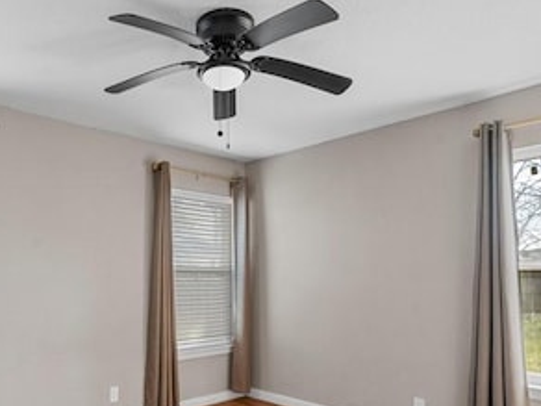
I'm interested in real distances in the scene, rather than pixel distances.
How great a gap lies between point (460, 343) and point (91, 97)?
10.7 feet

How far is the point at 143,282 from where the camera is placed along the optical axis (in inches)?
161

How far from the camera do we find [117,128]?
13.1 feet

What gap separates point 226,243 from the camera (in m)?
5.04

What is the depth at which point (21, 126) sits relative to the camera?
11.2ft

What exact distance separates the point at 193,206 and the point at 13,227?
1.87m

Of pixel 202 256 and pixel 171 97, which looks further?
pixel 202 256

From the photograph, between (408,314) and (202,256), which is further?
(202,256)

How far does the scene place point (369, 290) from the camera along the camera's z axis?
4272 mm

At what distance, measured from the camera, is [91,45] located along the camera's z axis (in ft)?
8.59

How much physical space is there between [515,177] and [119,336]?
3.25m

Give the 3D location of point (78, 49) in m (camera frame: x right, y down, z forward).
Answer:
(-1.08, -0.84, 2.64)

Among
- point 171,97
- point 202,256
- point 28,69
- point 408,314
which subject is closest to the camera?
point 28,69

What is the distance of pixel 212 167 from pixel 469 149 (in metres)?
2.31

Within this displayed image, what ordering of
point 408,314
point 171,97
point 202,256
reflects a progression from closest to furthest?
point 171,97 < point 408,314 < point 202,256

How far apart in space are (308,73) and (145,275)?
2.49 m

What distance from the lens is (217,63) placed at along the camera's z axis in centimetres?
232

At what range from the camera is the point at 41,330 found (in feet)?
10.9

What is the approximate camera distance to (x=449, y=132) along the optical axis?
401cm

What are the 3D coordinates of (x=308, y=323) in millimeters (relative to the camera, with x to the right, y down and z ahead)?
(337, 1189, 4612)

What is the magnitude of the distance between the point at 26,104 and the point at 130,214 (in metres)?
1.22

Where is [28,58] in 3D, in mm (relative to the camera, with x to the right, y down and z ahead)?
(-1418, -833, 2698)

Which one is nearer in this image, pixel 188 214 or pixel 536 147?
pixel 536 147
